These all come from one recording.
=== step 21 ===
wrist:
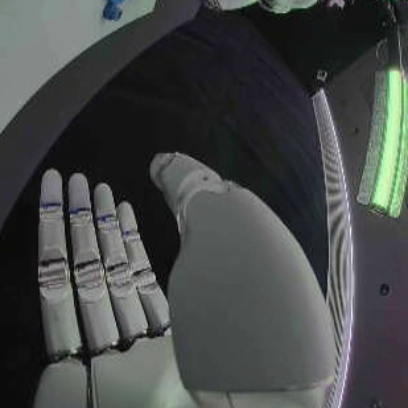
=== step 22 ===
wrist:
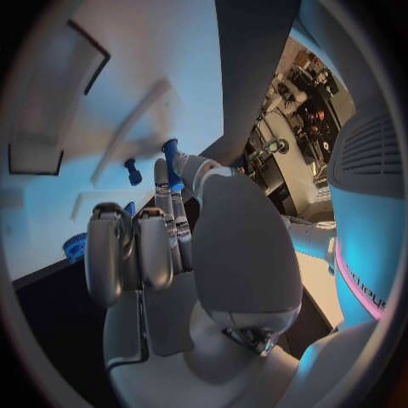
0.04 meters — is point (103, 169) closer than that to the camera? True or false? False
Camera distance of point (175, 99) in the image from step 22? The camera is 0.09 meters from point (175, 99) in the image from step 22.
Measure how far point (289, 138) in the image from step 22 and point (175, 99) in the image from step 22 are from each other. Straight line: 3.08 meters.
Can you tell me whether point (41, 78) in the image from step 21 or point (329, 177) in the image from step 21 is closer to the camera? It's point (41, 78) in the image from step 21.
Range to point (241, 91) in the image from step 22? Point (241, 91) in the image from step 22 sits about 0.13 meters away.
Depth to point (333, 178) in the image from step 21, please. Roughly 1.92 meters from the viewpoint.
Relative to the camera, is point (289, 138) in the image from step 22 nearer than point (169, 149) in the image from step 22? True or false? False
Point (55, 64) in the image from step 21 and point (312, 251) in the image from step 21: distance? Close to 1.63 meters.
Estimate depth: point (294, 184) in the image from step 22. 2.34 meters, roughly.
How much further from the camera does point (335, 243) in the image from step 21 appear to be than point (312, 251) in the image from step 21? Point (335, 243) in the image from step 21 sits 0.30 meters further back.
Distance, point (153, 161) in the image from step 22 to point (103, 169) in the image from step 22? It comes to 0.07 meters.
